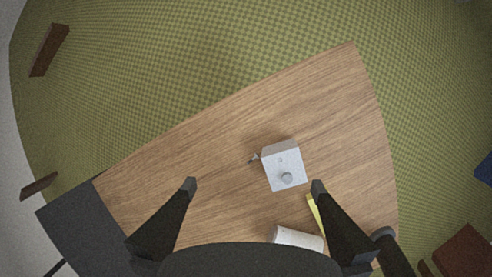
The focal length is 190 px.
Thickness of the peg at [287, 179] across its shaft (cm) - 1.8 cm
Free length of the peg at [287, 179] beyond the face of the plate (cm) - 1.0 cm
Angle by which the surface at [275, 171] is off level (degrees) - 0°
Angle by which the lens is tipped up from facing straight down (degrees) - 16°
